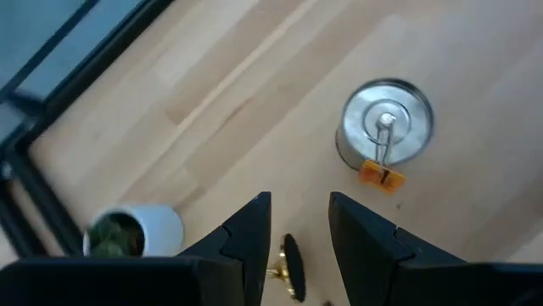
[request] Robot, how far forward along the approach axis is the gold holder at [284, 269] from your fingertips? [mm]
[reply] 111
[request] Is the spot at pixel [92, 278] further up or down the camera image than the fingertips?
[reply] down
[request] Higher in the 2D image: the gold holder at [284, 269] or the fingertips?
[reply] the fingertips
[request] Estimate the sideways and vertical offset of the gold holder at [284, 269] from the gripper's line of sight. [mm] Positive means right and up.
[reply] -1, -135
